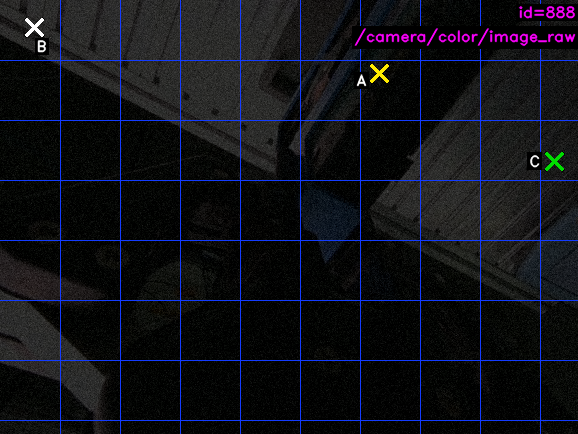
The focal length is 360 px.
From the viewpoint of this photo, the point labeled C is 462 millimetres away.
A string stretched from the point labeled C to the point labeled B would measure 664 millimetres.
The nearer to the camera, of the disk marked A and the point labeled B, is the disk marked A.
